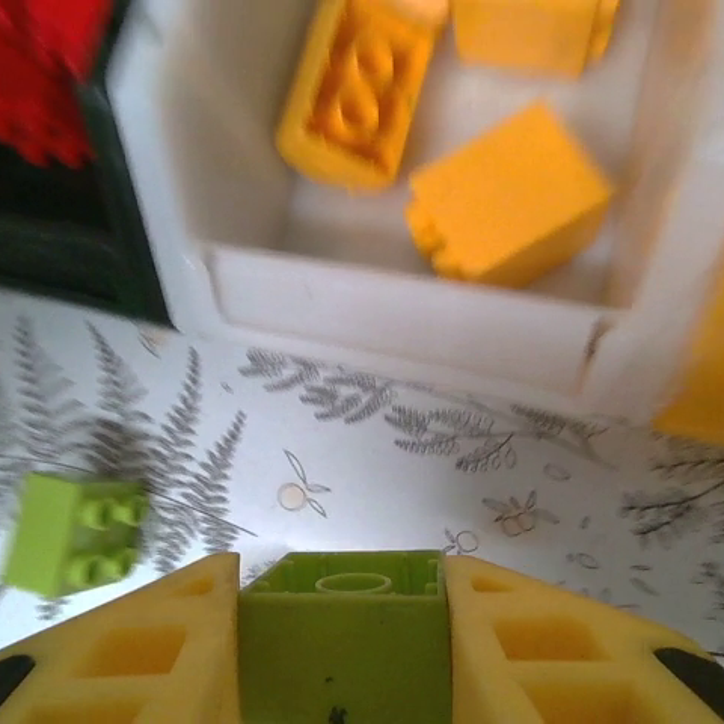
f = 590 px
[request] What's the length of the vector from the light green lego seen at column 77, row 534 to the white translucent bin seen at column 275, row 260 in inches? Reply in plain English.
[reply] approx 3.7 in
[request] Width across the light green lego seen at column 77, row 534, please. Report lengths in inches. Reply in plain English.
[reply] About 1.4 in.
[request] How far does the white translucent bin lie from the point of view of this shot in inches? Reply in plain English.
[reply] It's about 5.6 in away.
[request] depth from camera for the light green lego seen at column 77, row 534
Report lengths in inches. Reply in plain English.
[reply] Estimated at 6.4 in.
